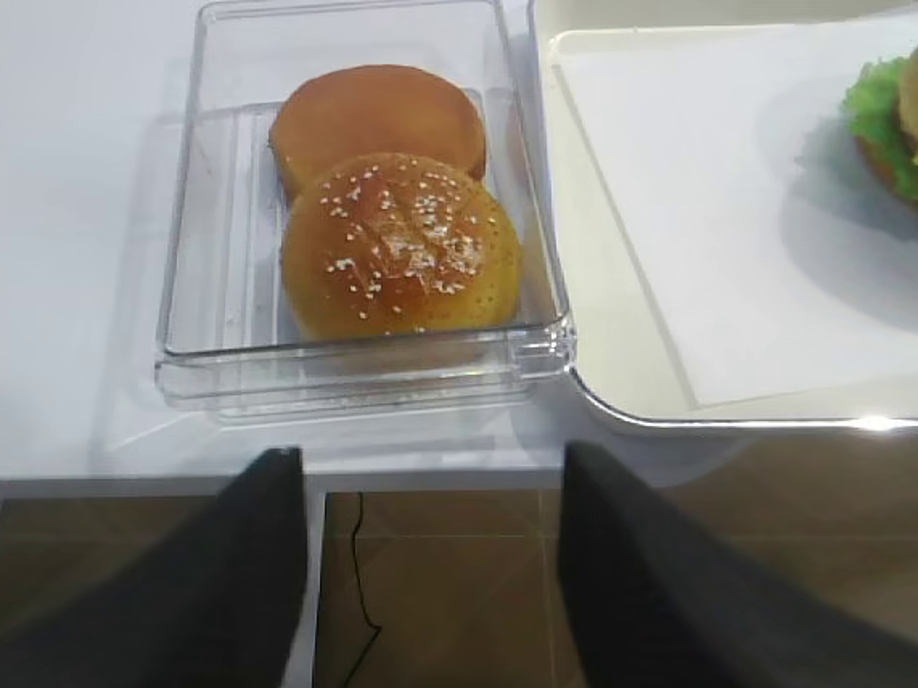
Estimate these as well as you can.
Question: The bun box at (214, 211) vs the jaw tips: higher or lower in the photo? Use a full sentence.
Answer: In the photo, the bun box at (214, 211) appears higher than the jaw tips.

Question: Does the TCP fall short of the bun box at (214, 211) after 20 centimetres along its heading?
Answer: yes

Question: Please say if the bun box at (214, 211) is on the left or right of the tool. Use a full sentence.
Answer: Relative to my fingers, the bun box at (214, 211) is on my left.

